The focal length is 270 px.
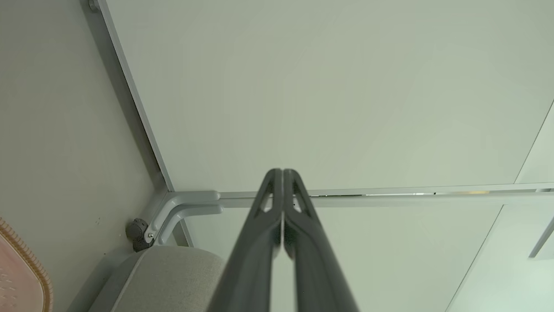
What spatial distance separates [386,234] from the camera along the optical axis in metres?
1.019

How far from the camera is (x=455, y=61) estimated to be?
658mm

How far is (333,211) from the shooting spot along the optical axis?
96.9 centimetres

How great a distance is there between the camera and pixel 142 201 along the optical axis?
0.875 metres

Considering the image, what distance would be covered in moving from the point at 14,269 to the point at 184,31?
0.570 meters

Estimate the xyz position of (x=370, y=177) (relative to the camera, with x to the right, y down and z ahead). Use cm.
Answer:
(30.3, 6.9, 87.9)

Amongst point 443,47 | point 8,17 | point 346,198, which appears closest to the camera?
point 8,17

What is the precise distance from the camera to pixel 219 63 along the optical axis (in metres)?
0.697

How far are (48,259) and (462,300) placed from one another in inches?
62.41

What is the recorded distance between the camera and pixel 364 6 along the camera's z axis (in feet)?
1.992

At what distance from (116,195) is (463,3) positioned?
3.238 feet

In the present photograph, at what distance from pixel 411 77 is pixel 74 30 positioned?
0.830 metres

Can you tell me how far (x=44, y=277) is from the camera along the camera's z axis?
14.34 inches

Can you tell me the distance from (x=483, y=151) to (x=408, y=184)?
0.750ft

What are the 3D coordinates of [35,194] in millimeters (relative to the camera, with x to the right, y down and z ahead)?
(-481, 76, 518)

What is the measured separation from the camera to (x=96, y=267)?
2.189ft

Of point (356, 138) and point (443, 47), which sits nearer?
point (443, 47)

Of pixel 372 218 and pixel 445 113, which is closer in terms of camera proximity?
pixel 445 113

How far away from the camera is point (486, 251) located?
3.446 feet

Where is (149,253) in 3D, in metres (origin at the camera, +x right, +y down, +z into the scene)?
(-0.331, 0.253, 0.690)

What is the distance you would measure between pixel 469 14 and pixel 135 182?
0.995 metres

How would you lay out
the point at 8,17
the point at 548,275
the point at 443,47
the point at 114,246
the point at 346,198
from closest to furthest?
the point at 8,17, the point at 443,47, the point at 114,246, the point at 346,198, the point at 548,275

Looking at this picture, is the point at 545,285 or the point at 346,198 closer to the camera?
the point at 346,198
